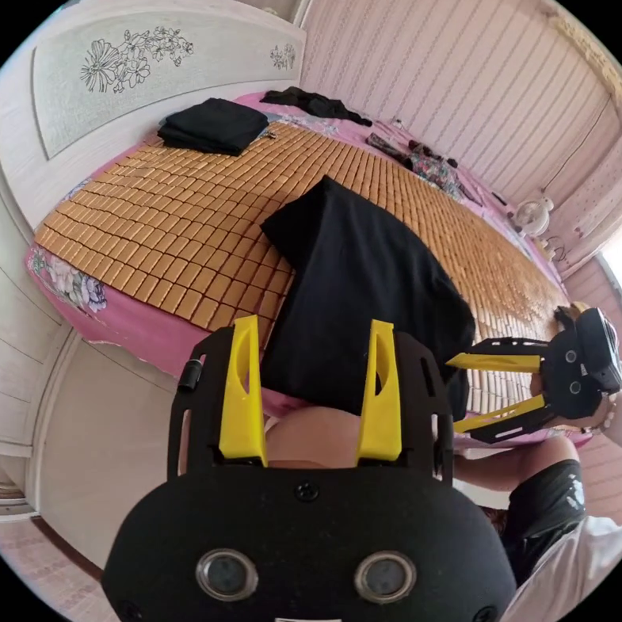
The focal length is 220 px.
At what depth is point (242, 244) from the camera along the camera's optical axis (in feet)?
1.054

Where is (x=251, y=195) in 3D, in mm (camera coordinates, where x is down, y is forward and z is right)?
(-221, 386, -114)

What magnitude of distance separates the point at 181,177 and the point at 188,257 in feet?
0.779

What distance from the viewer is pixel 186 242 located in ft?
0.973

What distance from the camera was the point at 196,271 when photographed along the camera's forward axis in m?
0.277

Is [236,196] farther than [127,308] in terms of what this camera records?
Yes

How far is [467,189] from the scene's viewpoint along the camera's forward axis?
0.889 meters

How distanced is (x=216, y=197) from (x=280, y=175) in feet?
0.556

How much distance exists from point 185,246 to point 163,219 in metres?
0.084

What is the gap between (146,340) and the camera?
0.841ft

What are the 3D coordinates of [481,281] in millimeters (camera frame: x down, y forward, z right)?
(-79, 479, 446)

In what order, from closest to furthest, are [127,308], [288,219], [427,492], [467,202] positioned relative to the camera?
[427,492] < [127,308] < [288,219] < [467,202]

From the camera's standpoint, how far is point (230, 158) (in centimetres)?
44.3

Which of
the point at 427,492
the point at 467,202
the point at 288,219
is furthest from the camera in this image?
the point at 467,202

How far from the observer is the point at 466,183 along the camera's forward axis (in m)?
0.995

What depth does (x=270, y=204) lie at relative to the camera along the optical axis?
385 mm

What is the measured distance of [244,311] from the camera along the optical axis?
0.881 feet

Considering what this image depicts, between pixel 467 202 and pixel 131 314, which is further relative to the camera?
pixel 467 202

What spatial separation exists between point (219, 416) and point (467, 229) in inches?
33.36

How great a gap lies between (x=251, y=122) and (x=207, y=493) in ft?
2.493

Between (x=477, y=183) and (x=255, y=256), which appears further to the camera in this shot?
(x=477, y=183)

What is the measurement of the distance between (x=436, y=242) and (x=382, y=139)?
70.1cm

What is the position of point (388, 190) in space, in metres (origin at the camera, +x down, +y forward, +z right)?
(-0.340, 0.553, 0.217)
